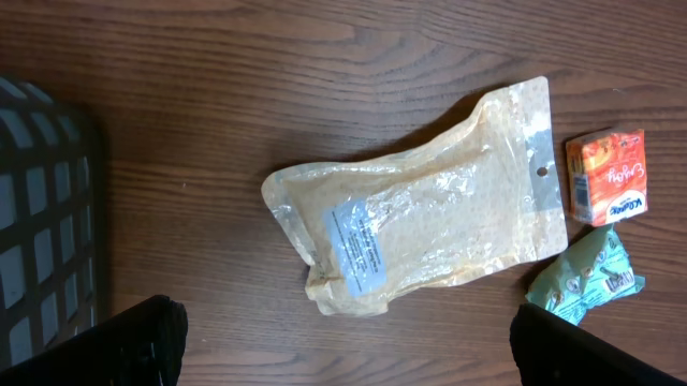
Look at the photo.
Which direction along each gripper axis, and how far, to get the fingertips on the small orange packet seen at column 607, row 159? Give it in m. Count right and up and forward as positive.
[0.214, -0.026, 0.194]
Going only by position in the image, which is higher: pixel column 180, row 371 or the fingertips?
The fingertips
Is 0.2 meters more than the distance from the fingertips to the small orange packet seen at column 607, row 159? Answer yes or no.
No
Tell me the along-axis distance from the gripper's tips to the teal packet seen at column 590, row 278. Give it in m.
0.165
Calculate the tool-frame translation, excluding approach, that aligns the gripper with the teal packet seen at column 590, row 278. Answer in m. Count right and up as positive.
[0.213, -0.125]
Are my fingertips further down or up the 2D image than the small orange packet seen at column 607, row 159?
Down
